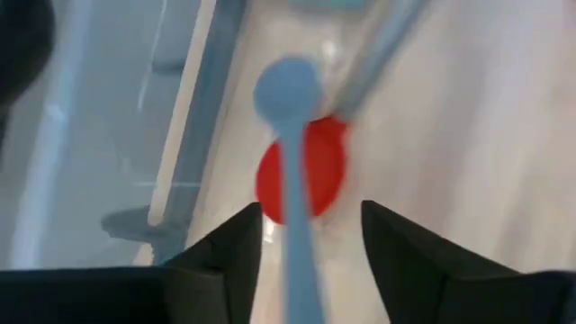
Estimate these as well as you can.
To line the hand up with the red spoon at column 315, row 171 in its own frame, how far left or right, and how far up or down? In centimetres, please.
The in-plane displacement from the gripper axis to the red spoon at column 315, row 171 amounts to 1.0 cm right and 3.0 cm down.
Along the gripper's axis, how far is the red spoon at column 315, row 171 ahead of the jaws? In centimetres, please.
The approach-axis offset between the TCP and the red spoon at column 315, row 171 is 12.4 cm.
